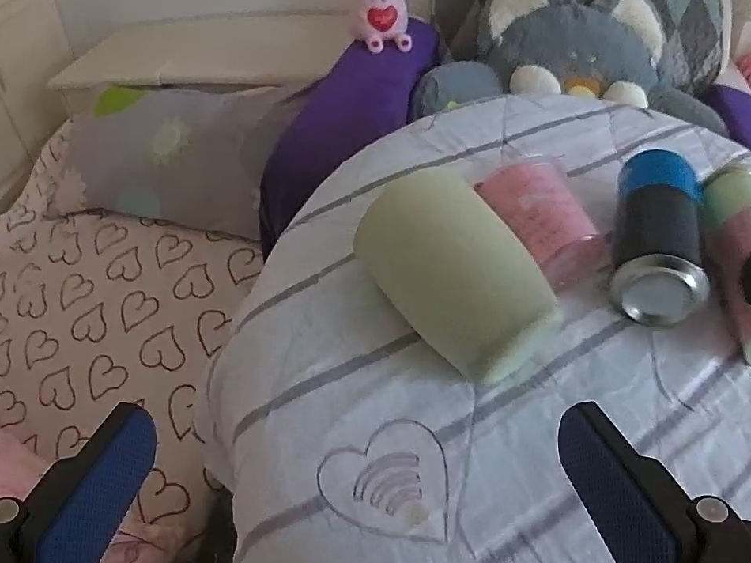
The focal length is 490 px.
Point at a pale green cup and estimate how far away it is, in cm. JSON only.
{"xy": [455, 273], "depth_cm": 22.9}
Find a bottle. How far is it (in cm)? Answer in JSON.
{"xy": [741, 236], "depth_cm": 24.8}
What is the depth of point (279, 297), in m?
0.307
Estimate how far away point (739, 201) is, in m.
0.258
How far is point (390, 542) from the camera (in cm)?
20.2
